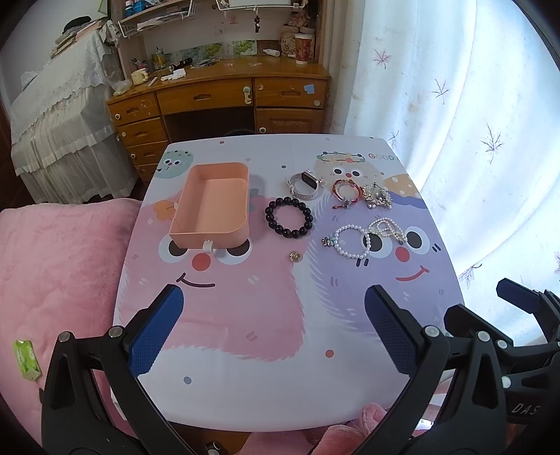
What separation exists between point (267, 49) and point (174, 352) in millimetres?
1511

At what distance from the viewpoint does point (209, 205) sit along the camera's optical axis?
0.424 metres

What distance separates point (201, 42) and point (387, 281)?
159.9cm

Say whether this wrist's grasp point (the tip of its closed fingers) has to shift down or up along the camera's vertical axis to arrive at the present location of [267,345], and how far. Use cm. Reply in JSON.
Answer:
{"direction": "down", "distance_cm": 14.9}

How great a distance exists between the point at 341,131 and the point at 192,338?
85.2 centimetres

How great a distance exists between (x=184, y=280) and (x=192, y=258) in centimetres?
4.3

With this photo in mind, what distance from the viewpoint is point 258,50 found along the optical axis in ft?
3.561

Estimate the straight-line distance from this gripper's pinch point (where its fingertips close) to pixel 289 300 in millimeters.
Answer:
208

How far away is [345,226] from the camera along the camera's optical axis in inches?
15.35

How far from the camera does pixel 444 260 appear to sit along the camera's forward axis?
13.55 inches

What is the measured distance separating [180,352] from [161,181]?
0.389m

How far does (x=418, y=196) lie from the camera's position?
0.448m

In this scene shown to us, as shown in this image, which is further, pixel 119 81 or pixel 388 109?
pixel 119 81

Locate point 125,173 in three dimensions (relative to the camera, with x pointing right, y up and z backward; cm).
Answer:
(-103.9, 32.4, -121.4)

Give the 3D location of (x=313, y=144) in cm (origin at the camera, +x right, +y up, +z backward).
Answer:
(10.5, 20.6, -55.5)

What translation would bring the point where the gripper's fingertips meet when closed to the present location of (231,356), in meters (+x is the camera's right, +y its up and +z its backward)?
(-0.063, -0.164, -0.132)

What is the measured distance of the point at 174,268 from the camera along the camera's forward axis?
34.3 cm

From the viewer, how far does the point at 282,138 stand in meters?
0.567

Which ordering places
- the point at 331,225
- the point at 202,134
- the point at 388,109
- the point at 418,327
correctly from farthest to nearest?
1. the point at 202,134
2. the point at 388,109
3. the point at 331,225
4. the point at 418,327

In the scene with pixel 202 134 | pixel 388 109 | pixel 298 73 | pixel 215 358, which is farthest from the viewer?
pixel 202 134

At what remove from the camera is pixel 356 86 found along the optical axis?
0.551m

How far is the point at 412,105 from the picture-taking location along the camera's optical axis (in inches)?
15.56

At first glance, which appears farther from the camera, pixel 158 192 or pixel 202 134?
pixel 202 134

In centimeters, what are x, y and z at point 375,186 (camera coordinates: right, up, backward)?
(23.3, 7.6, -45.7)

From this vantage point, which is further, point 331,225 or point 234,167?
point 234,167

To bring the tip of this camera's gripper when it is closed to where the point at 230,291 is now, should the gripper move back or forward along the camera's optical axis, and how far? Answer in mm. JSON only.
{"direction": "forward", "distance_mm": 193}

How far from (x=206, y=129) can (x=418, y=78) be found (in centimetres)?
132.4
